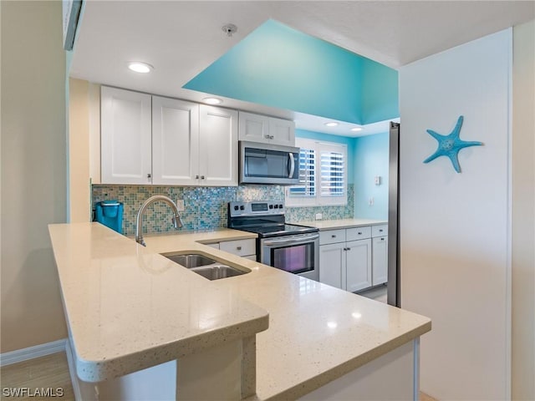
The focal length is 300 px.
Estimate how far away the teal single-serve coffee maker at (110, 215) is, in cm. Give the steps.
Edge pixels: (115, 200), (115, 231)
Actual size: about 25.8 cm
Size in pixels = 231 - 200 = 31 px
Depth = focal length * actual size / size in pixels = 300 * 25.8 / 31 = 249.7 cm
